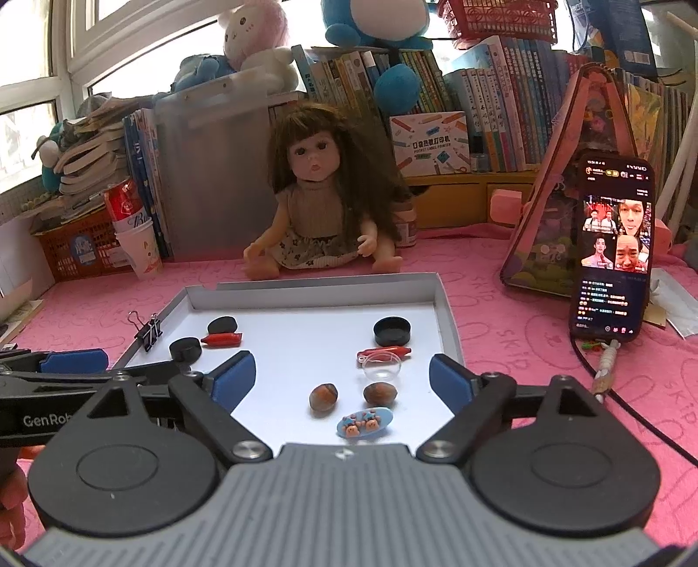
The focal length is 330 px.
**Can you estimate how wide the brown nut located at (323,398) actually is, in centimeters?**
2 centimetres

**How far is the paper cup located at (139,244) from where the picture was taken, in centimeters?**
48 centimetres

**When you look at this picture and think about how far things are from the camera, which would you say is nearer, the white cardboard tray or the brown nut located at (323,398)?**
the brown nut

